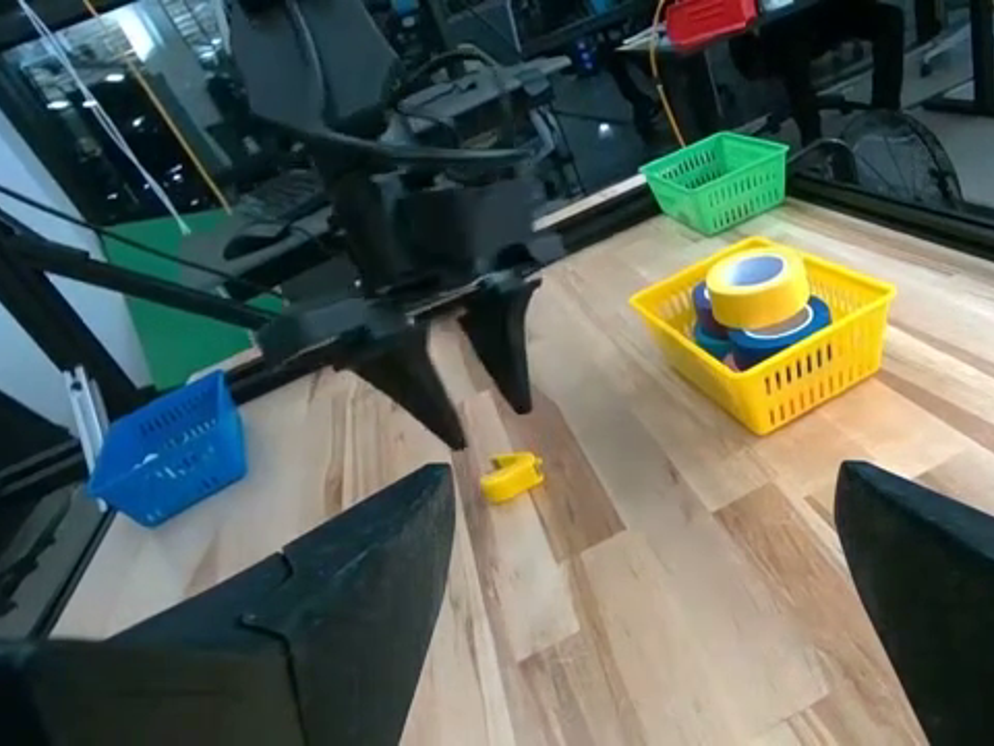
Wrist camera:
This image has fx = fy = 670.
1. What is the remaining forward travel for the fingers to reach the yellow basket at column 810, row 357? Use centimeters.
26.0 cm
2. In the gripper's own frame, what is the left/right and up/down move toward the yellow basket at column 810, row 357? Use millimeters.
113 mm to the right, then 68 mm down
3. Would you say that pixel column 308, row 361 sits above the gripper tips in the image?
yes
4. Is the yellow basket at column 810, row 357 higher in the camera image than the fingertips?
yes
